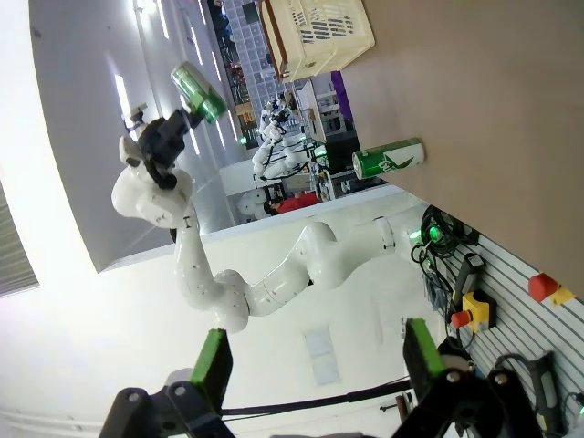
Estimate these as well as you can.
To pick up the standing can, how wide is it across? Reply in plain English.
From the image, the width of the standing can is estimated at 5.1 cm.
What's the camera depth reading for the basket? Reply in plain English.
The z-distance from the camera to the basket is 60.9 cm.
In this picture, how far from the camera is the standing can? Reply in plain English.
Seen from the camera, the standing can lies at a depth of 57.4 cm.
